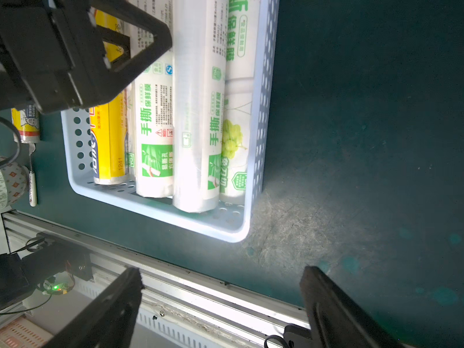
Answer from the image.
Tell me the gap between the fingertips and the white roll at <199, 17>. Roughly is fine. 7 inches
